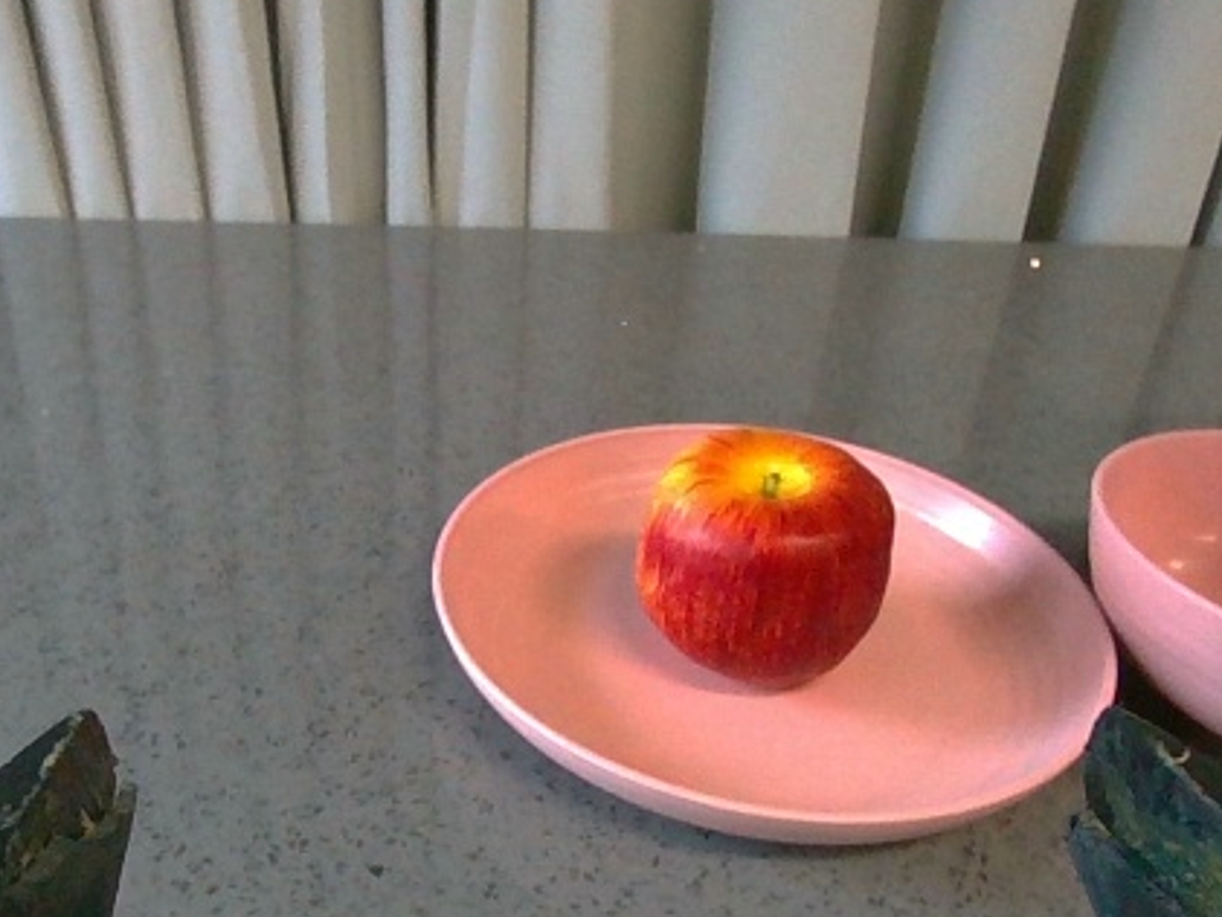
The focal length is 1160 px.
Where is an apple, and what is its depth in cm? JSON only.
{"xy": [767, 558], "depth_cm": 30.0}
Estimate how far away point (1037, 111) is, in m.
0.676
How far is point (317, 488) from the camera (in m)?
0.440
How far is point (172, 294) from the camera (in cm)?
62.2
